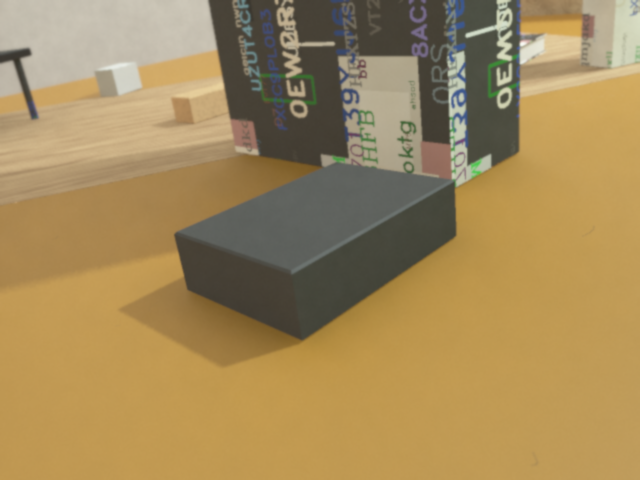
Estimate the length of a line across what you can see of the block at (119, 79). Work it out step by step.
Actual size ≈ 4.7 cm
Endpoints: (98, 85), (138, 74)
Size in the image = √((138 − 98)² + (85 − 74)²) = 41 px
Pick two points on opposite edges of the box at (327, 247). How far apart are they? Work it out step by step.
Actual size ≈ 9.7 cm
Endpoints: (209, 299), (454, 192)
Size in the image = √((454 − 209)² + (299 − 192)²) = 267 px
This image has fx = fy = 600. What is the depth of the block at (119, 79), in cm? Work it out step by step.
Depth = focal length × actual size / size in the image = 600 × 4.7 / 41 = 68.8 cm
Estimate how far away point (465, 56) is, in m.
0.264
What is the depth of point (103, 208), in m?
0.320
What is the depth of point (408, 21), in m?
0.262
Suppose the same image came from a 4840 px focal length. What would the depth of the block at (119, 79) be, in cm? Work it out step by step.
Depth = focal length × actual size / size in the image = 4840 × 4.7 / 41 = 554.8 cm
